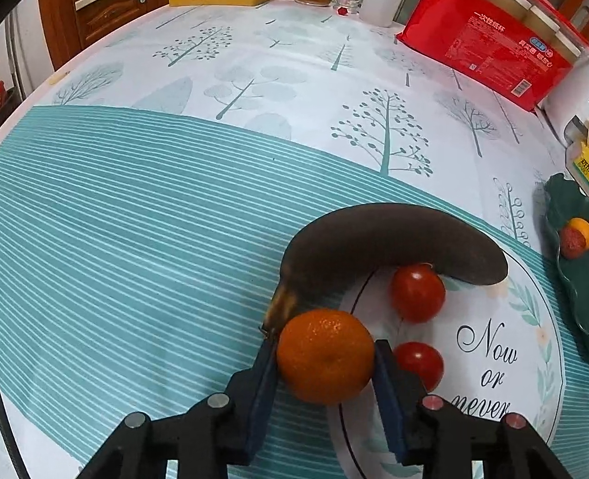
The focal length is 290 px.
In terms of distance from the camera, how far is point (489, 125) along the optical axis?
26.9cm

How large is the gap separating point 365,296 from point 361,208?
0.150ft

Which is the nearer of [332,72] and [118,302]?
[118,302]

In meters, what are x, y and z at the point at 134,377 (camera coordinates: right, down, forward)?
(-0.078, 0.061, 0.107)

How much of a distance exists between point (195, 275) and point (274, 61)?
22.9 centimetres

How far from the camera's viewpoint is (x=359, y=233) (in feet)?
0.414

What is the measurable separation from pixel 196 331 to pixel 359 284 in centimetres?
8.5

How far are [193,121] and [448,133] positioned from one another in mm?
225

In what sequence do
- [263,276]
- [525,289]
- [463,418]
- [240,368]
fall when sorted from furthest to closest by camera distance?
1. [525,289]
2. [263,276]
3. [240,368]
4. [463,418]

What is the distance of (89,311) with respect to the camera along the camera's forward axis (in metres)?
0.118

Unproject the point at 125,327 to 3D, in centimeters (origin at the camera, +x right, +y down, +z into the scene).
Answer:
(-8.5, 4.0, 11.8)

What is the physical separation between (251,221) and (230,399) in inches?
3.93

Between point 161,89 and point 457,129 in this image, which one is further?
point 457,129

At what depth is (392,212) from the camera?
131 millimetres

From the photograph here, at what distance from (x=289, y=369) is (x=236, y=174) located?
119mm

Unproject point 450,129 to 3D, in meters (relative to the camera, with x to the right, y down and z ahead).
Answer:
(0.151, -0.115, 0.239)

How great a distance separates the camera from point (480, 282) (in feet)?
0.479

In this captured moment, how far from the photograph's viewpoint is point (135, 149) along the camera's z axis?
172 millimetres

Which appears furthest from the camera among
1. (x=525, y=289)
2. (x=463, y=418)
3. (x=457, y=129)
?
(x=457, y=129)

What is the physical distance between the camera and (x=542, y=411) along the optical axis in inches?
4.50

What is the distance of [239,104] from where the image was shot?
0.673ft

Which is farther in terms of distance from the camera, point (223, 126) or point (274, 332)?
point (223, 126)

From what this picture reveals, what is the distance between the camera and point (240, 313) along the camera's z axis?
0.130m
